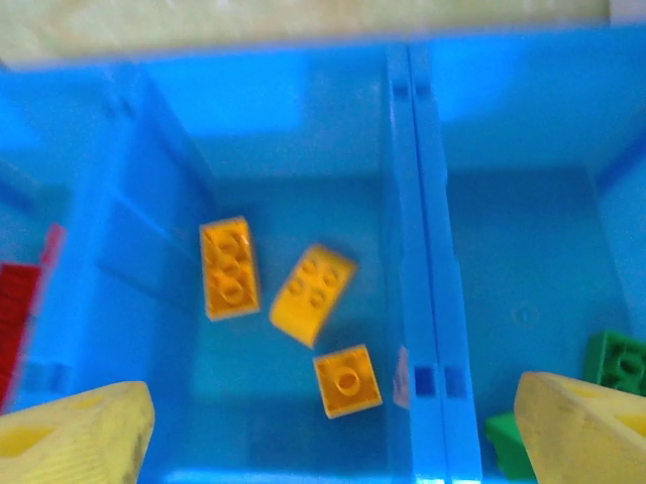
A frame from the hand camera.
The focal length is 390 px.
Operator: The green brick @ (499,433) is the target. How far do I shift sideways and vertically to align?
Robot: Right 9.1 cm and down 10.9 cm.
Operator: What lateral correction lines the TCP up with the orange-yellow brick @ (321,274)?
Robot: Left 0.5 cm.
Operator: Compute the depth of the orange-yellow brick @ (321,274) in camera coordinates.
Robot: 25.1 cm.
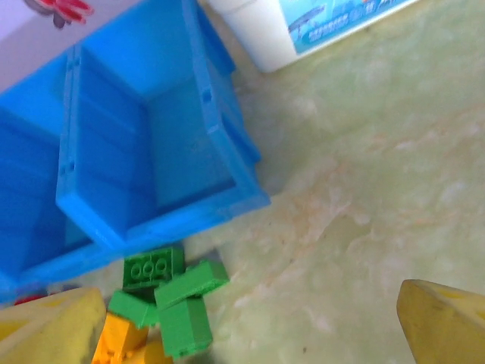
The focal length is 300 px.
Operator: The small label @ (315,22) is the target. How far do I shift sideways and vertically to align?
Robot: Right 6.9 cm and up 9.5 cm.
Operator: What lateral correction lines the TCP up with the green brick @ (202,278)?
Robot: Left 3.9 cm.
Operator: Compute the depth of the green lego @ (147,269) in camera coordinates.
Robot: 30.8 cm.
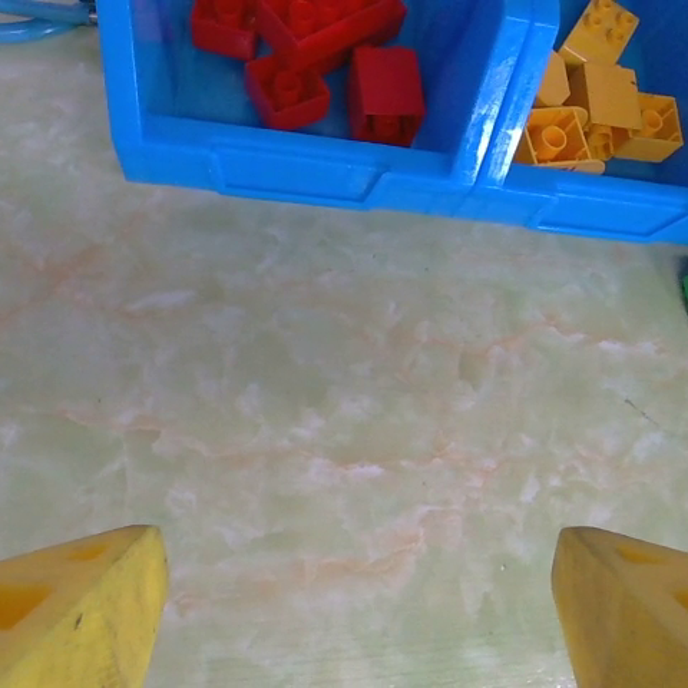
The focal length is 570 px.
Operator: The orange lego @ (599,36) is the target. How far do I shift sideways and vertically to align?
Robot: Right 13.9 cm and up 7.0 cm.
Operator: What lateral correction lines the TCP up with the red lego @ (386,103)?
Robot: Right 1.1 cm.
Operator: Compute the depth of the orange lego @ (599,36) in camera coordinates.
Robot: 33.1 cm.
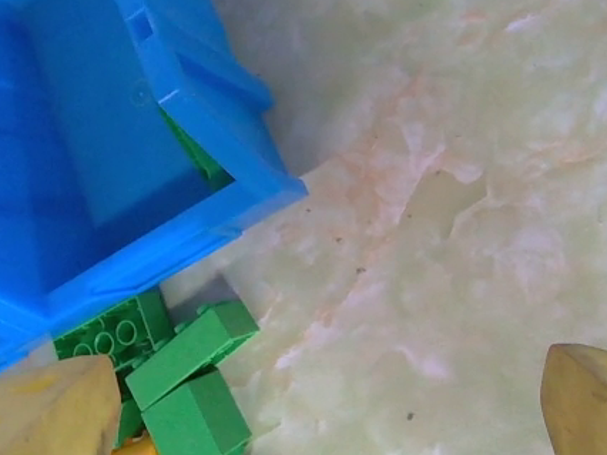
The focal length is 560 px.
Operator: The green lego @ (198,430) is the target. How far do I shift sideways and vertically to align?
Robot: Left 5.9 cm and down 15.7 cm.
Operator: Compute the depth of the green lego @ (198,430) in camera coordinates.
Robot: 26.4 cm.
